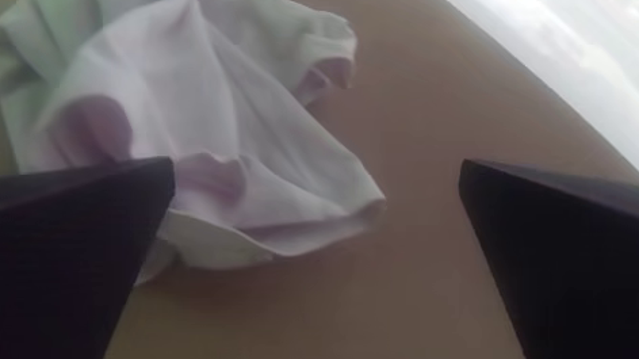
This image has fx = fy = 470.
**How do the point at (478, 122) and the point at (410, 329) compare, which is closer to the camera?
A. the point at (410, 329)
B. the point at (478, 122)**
A

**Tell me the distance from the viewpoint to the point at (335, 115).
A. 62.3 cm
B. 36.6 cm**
B

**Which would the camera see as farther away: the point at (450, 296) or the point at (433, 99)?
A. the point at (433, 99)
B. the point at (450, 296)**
A

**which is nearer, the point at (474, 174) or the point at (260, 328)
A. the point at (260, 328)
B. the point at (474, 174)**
B

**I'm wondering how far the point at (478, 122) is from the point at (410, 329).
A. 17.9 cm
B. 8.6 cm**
A

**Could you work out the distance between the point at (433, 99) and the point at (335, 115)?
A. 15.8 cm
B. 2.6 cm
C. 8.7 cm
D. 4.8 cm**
C

